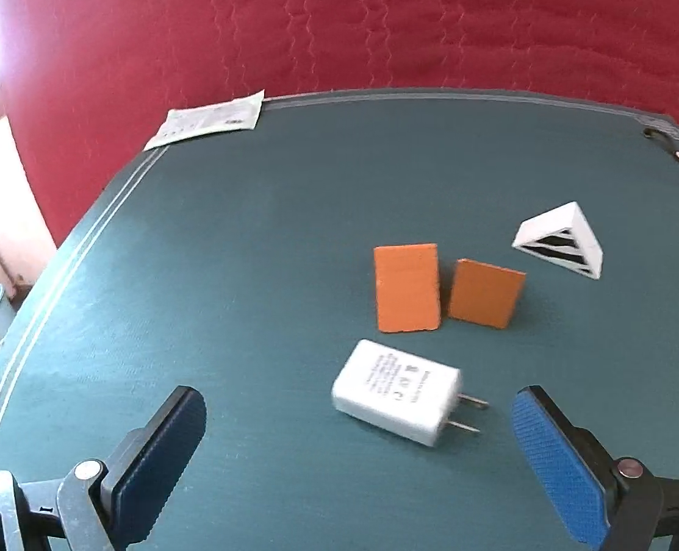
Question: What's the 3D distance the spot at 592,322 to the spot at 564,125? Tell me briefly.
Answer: The Euclidean distance from the spot at 592,322 to the spot at 564,125 measures 28.5 cm.

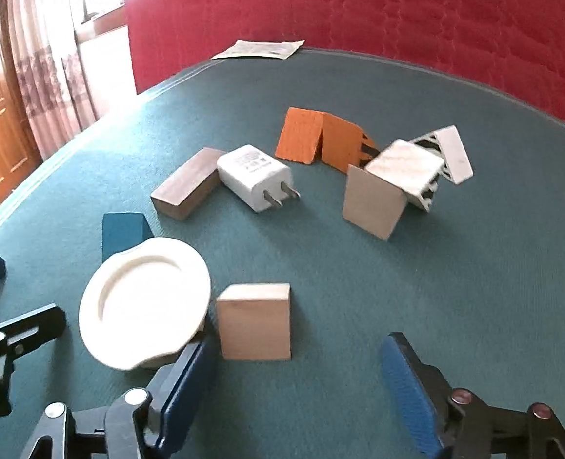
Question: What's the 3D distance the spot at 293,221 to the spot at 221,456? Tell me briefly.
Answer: The Euclidean distance from the spot at 293,221 to the spot at 221,456 measures 12.5 cm.

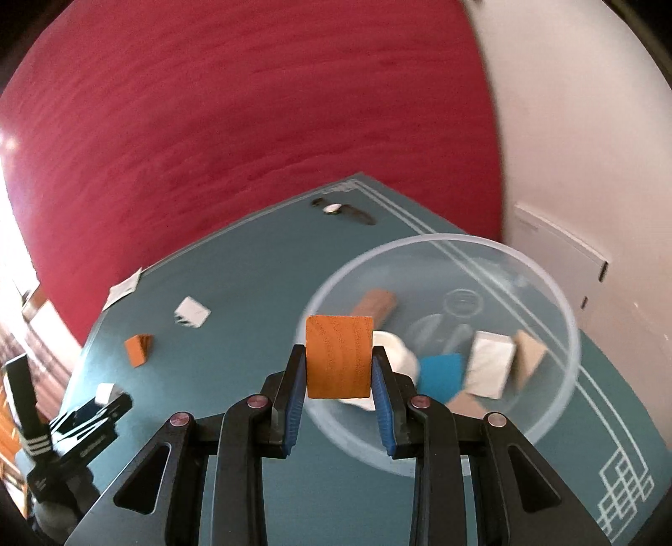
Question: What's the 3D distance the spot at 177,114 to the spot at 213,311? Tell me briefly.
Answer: The Euclidean distance from the spot at 177,114 to the spot at 213,311 measures 47.8 cm.

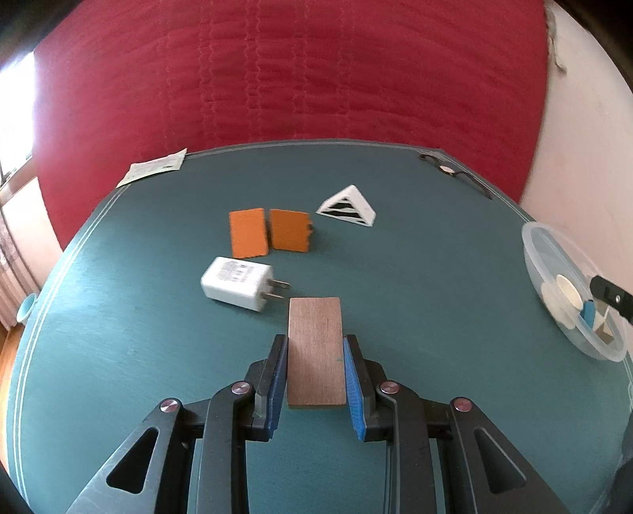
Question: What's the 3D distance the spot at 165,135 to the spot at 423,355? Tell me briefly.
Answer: The Euclidean distance from the spot at 165,135 to the spot at 423,355 measures 59.7 cm.

